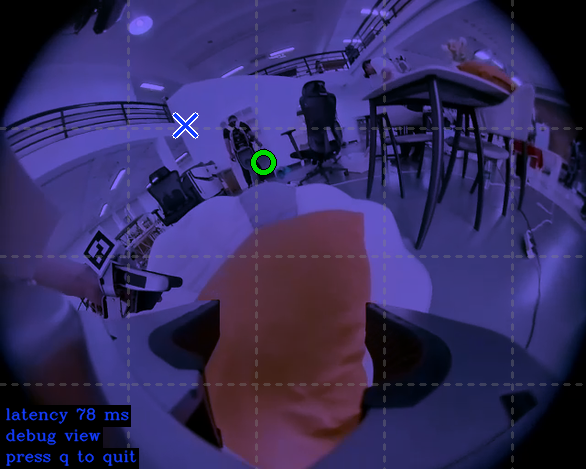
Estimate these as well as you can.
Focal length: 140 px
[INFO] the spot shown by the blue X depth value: 2.68 m
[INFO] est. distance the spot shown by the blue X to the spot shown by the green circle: 2.62 m
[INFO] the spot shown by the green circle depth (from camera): 3.33 m
